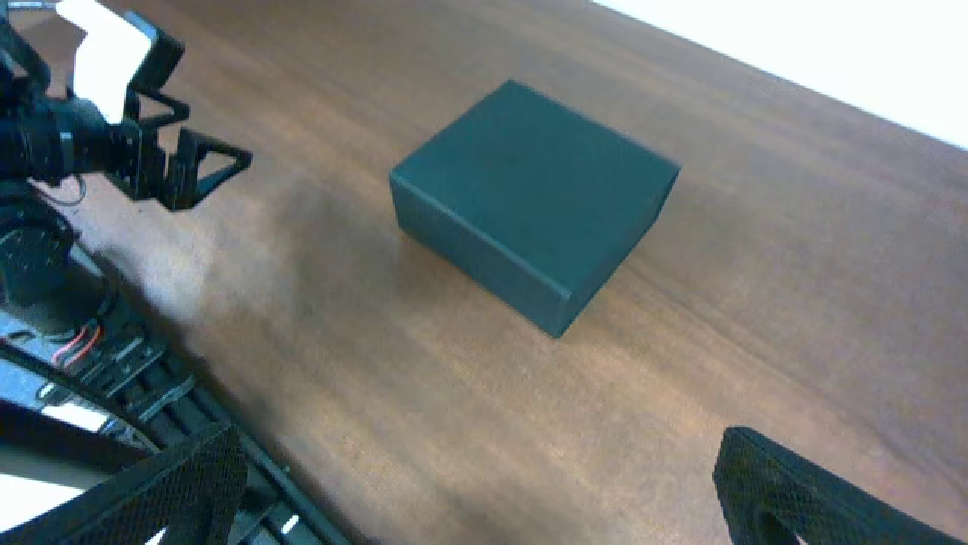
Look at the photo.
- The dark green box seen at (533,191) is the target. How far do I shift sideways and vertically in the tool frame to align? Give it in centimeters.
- Move the gripper 4.5 centimeters right and 4.6 centimeters down.
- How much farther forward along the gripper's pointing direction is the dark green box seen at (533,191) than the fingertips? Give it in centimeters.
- That'd be 35.5 centimeters.
